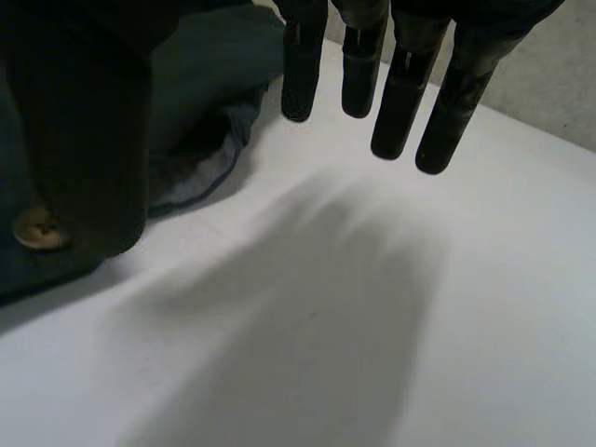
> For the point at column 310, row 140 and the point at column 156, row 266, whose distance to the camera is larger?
The point at column 310, row 140.
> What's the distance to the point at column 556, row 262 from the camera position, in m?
~0.238 meters.
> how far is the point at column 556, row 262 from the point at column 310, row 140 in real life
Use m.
~0.187 meters.
